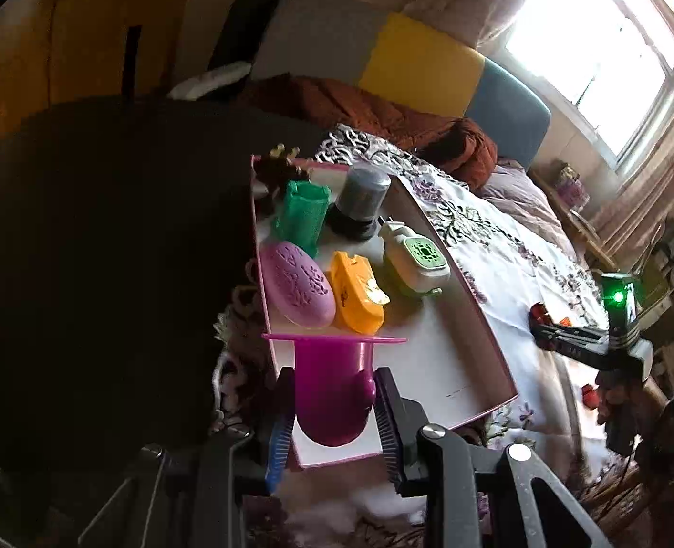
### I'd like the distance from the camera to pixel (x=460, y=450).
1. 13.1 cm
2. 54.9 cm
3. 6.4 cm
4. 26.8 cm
3

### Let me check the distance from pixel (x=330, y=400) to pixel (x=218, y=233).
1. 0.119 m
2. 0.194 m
2

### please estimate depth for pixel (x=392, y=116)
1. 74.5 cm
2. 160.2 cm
1

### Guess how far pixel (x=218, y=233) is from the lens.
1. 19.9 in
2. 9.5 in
2

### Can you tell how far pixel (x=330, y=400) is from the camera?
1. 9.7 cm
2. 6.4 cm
1

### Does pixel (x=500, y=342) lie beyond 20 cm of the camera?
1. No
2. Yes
2

